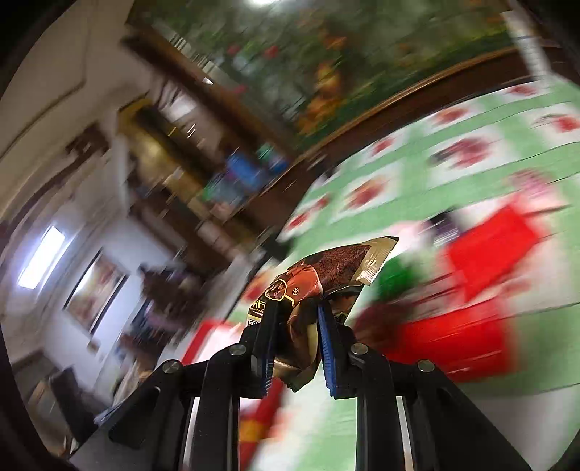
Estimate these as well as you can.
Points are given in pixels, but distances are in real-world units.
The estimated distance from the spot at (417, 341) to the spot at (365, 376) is 4.3 in.
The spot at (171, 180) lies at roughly 84.3 in from the camera.
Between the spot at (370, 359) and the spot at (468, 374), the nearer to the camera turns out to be the spot at (370, 359).
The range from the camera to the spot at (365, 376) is 2.4 in.
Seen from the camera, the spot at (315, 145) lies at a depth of 51.8 in.
